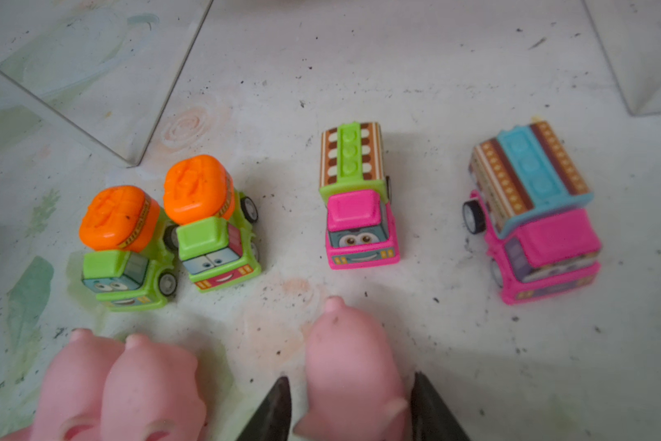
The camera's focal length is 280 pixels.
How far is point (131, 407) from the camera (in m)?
0.094
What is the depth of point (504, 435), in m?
0.088
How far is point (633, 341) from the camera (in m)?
0.090
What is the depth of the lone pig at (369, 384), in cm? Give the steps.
True span: about 3.1 cm
Edge pixels: (306, 377), (405, 388)
Span in pixels = sqrt((405 - 306)^2 + (388 - 377)^2) = 100 px
Distance = focal length * true span / span in pixels = 280 * 3.1 / 100 = 8.7 cm
